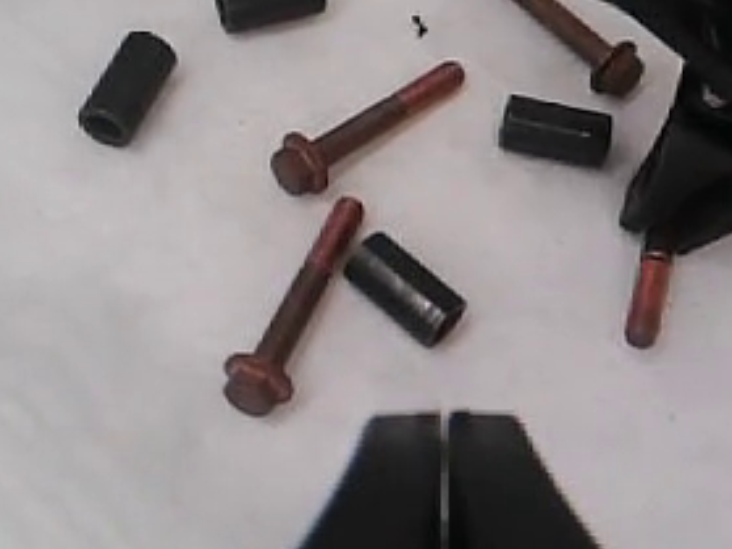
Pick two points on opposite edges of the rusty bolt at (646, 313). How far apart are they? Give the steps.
Actual size ≈ 3.1 cm
Edges: (639, 349), (659, 248)
Size in the image = √((659 − 639)² + (349 − 248)²) = 103 px
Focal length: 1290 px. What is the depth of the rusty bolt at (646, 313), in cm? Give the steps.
Depth = focal length × actual size ÷ size in the image = 1290 × 3.1 ÷ 103 = 38.8 cm
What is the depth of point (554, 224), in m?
0.398
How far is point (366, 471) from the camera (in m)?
0.102
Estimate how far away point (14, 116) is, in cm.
39.5
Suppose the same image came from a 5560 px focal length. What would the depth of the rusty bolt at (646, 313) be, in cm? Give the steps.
Depth = focal length × actual size ÷ size in the image = 5560 × 3.1 ÷ 103 = 167.3 cm
